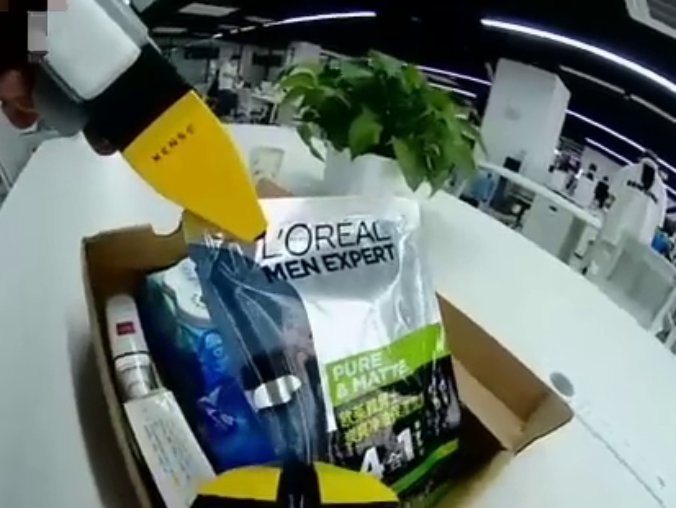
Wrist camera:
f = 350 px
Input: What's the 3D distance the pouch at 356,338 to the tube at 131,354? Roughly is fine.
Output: 174 millimeters.
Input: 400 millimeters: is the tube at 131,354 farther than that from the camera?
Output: No.
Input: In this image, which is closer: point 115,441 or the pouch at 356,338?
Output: The pouch at 356,338.
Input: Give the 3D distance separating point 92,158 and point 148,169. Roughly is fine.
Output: 943 millimeters.
